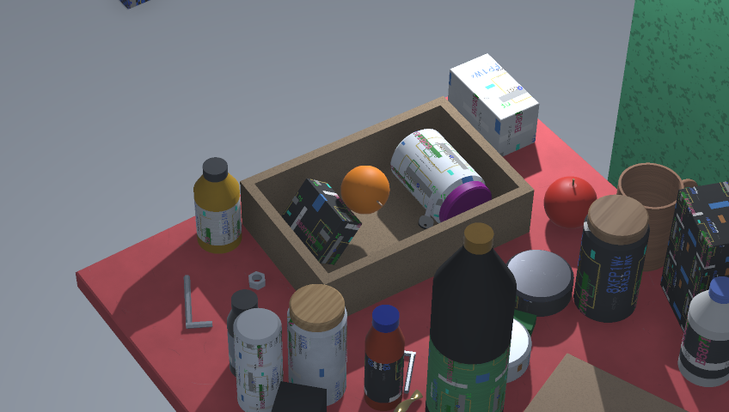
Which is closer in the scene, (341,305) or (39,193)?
(341,305)

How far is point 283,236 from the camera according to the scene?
2.17m

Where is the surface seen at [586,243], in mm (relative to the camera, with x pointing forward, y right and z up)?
(2107, 257, -43)

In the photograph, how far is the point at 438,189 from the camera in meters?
2.24

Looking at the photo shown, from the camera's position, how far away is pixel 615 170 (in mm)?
2834

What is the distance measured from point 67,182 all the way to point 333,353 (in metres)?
1.70

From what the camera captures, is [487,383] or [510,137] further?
[510,137]

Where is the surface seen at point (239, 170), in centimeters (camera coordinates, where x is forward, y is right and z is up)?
(364.3, -25.0, 7.1)

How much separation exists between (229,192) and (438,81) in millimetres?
1695

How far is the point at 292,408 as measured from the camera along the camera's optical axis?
6.618 ft

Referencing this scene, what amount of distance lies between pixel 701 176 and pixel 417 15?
144.2 cm

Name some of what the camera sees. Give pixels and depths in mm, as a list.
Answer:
- key (426, 217): 2221 mm
- nut (256, 276): 2218 mm

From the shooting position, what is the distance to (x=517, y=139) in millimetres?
2372

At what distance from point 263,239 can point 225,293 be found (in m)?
0.09

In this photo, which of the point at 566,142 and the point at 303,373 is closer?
the point at 303,373

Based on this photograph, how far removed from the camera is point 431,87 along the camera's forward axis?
3823 millimetres

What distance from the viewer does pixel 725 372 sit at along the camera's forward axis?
210.0cm

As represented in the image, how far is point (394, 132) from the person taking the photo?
2319 mm
